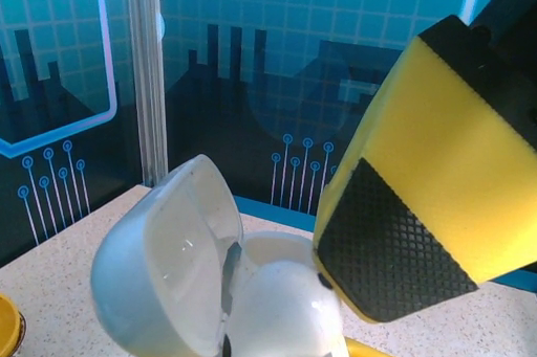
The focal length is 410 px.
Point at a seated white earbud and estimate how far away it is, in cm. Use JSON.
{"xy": [283, 322], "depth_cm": 5.4}
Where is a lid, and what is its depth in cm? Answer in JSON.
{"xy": [160, 258], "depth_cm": 4.9}
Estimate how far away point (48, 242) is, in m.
0.619
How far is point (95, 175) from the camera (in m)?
0.705
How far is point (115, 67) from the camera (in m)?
0.684
